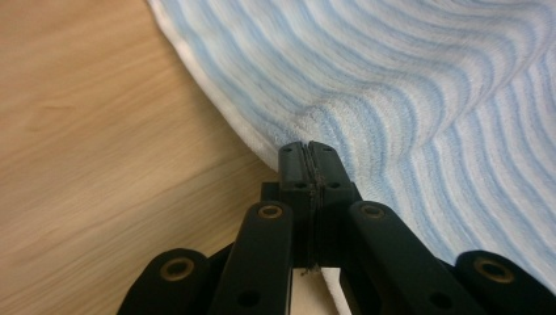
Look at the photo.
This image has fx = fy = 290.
(1) Let me know the depth of the cloth located at (421, 99).
Solution: approximately 15.9 centimetres
(2) Tell me: the white hem located at (262, 147) or the surface at (346, 244), which is nearer the camera?
Solution: the surface at (346, 244)
(3) Where along the depth axis is the surface at (379, 22), counting from the camera?
Solution: approximately 20.1 centimetres
(4) Which is at less depth: the surface at (387, 122) or the surface at (495, 114)?
Solution: the surface at (387, 122)
(5) In this picture, how far from the camera is the surface at (493, 213)?
Solution: approximately 17.2 centimetres
(6) I'm wondering how far the white hem located at (262, 147) is from the cloth located at (421, 99).
Solution: approximately 9.4 centimetres
(7) If you measured straight from the surface at (495, 114) to the surface at (67, 131) with a ruler, what would you get?
Solution: approximately 26.2 centimetres
(8) For this image, determine the depth of the surface at (67, 131).
Solution: approximately 15.0 centimetres
